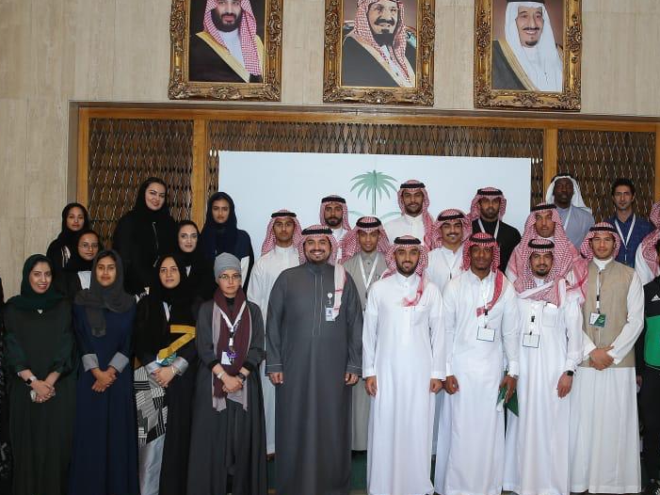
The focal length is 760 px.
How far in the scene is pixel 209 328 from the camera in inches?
175

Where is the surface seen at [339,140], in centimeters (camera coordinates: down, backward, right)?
(-89, -641, 9)

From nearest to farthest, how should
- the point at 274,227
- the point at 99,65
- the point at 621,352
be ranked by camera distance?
the point at 621,352, the point at 274,227, the point at 99,65

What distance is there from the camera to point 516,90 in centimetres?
613

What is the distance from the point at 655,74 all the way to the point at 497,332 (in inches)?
120

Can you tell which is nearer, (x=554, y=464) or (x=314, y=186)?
(x=554, y=464)

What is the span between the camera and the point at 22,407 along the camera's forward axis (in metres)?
4.43

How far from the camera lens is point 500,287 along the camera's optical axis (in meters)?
4.56

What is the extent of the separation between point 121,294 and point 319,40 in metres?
2.82

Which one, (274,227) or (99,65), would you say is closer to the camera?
(274,227)

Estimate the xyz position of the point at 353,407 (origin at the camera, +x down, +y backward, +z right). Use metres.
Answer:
(1.07, -5.14, 0.16)

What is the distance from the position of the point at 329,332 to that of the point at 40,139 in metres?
3.26

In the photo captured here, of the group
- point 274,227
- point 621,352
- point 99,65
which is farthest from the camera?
point 99,65

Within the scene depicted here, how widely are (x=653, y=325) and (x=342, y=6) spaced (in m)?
3.55

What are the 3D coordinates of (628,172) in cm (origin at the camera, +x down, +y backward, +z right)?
(-65, -628, 256)

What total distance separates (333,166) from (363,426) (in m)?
2.25

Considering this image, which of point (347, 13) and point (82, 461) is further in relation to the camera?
point (347, 13)

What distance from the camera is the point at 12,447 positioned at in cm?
447

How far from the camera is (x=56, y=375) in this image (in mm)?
4377

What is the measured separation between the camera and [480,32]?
6.14 metres

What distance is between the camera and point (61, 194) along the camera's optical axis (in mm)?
6395

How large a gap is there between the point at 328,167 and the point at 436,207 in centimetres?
96

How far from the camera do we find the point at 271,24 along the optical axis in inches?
246
